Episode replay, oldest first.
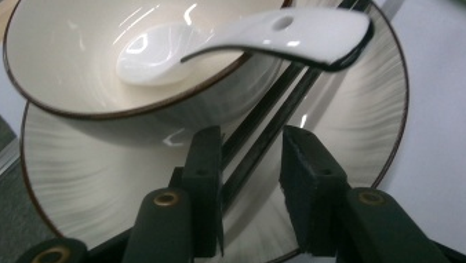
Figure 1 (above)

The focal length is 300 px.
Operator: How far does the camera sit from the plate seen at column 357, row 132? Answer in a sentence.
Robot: The distance from the camera to the plate seen at column 357, row 132 comes out to 0.131 meters.
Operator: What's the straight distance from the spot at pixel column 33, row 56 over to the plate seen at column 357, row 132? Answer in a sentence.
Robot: As the crow flies, the spot at pixel column 33, row 56 to the plate seen at column 357, row 132 is 0.138 meters.
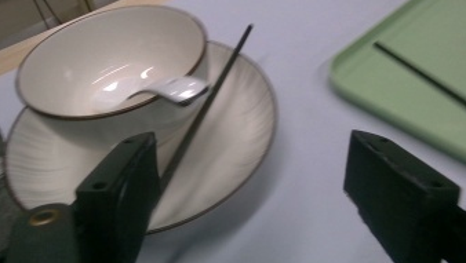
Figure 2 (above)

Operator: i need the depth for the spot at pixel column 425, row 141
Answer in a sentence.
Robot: Seen from the camera, the spot at pixel column 425, row 141 lies at a depth of 0.215 meters.
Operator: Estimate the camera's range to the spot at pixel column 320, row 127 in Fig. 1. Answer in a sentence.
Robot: Looking through the camera, the spot at pixel column 320, row 127 in Fig. 1 is about 0.143 meters away.
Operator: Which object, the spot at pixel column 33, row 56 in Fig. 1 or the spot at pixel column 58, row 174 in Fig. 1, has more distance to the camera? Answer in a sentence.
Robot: For the spot at pixel column 33, row 56 in Fig. 1 versus the spot at pixel column 58, row 174 in Fig. 1, the deeper object is the spot at pixel column 58, row 174 in Fig. 1.
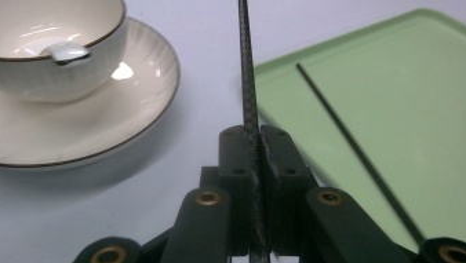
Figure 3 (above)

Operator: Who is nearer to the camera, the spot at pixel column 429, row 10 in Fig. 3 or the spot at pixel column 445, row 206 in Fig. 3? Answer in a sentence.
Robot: Comparing the spot at pixel column 429, row 10 in Fig. 3 and the spot at pixel column 445, row 206 in Fig. 3, the smaller distance from the camera belongs to the spot at pixel column 445, row 206 in Fig. 3.
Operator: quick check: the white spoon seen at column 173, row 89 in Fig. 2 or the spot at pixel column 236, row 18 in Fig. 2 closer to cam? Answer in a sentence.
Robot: The nearer to the camera, of the white spoon seen at column 173, row 89 in Fig. 2 and the spot at pixel column 236, row 18 in Fig. 2, is the white spoon seen at column 173, row 89 in Fig. 2.
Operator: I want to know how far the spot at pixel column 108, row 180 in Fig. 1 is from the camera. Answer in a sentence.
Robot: From where the picture was taken, the spot at pixel column 108, row 180 in Fig. 1 is about 0.146 meters away.
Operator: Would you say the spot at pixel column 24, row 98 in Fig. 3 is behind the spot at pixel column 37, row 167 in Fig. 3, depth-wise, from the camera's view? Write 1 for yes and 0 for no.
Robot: 1
